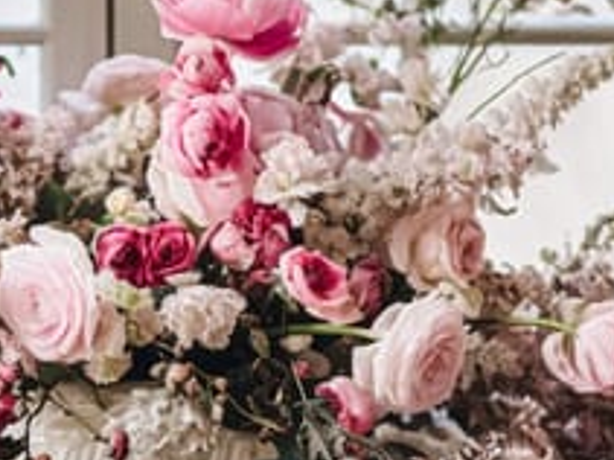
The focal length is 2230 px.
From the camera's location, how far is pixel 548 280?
2074mm

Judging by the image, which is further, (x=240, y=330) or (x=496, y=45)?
(x=496, y=45)

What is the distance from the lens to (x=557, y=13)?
2327 mm

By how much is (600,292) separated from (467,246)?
0.78 feet

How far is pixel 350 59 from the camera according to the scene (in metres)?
2.09

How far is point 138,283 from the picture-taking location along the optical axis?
5.76ft

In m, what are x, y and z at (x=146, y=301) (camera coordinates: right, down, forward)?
(-0.13, 0.06, 1.80)

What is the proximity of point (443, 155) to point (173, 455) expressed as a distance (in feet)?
1.11

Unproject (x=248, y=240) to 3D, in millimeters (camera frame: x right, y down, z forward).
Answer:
(-47, 8, 1789)

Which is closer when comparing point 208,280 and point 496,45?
point 208,280

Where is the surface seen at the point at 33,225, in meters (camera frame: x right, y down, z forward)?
(-0.24, 0.00, 1.94)

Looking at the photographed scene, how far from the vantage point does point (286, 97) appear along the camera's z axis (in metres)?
1.93

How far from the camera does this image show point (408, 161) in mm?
1887

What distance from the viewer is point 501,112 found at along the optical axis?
1.99m

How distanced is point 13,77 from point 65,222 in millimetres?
262

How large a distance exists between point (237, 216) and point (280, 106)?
14cm

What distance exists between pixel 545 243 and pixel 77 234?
26.5 inches

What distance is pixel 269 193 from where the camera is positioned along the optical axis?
1.79 m

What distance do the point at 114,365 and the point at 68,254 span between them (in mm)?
105

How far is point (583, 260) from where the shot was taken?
2.12 m
